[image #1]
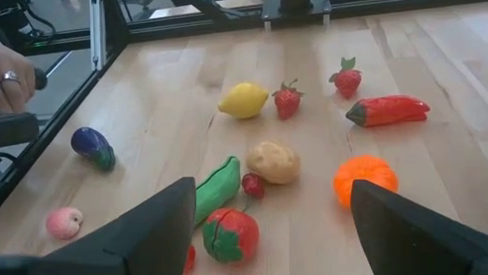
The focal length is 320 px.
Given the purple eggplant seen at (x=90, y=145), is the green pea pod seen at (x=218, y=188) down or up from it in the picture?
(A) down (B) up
(A) down
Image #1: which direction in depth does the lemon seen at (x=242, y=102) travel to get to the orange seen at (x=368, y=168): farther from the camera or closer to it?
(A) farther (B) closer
(B) closer
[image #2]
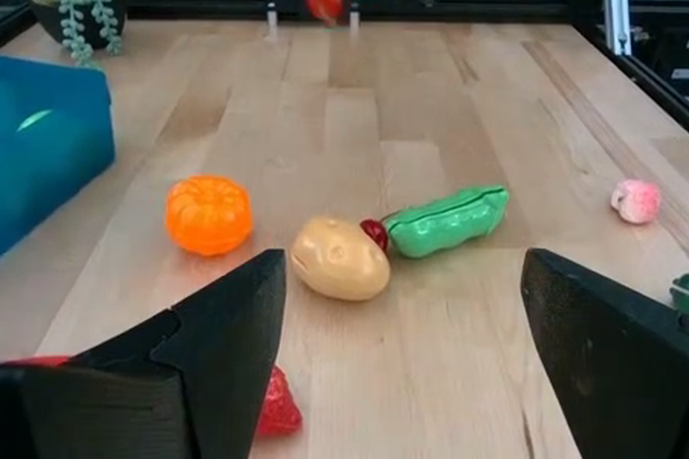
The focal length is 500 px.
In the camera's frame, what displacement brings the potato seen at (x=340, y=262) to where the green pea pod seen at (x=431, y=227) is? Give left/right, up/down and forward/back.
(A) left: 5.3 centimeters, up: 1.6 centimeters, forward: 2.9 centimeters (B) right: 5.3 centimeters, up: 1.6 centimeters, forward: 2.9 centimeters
(B) right: 5.3 centimeters, up: 1.6 centimeters, forward: 2.9 centimeters
